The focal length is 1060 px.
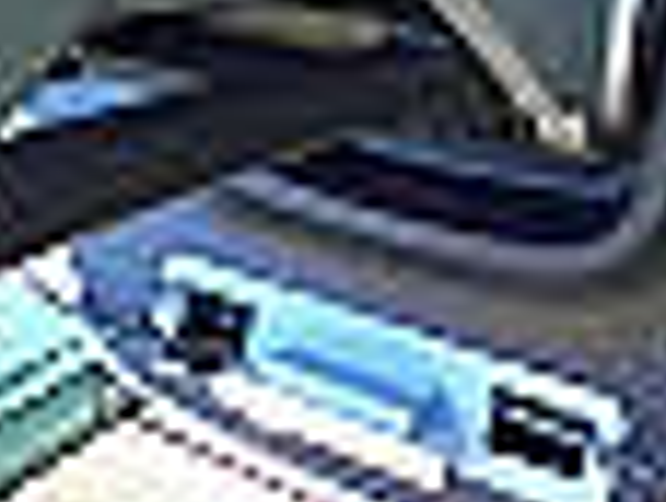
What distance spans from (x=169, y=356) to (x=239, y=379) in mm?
39

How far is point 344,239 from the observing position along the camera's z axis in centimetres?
46.4

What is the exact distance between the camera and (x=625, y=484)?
1.398 feet

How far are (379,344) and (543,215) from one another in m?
0.103

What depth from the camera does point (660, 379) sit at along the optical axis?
41.0 cm

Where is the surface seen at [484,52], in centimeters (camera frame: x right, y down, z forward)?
(4.2, -5.5, 29.6)

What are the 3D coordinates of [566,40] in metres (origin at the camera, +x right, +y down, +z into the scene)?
(0.069, -0.063, 0.319)

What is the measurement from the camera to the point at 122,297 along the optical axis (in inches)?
21.34

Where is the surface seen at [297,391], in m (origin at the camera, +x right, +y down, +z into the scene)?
(-0.017, 0.064, 0.484)

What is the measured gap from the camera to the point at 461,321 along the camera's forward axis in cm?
44.4

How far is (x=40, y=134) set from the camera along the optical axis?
0.614 feet

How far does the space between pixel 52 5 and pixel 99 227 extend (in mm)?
51

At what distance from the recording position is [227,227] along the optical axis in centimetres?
49.8

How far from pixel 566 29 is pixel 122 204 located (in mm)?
175

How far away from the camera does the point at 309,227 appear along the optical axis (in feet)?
1.552

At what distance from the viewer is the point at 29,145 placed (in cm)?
17.8

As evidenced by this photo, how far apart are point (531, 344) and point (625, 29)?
144 millimetres

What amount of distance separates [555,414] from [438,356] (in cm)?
5.4
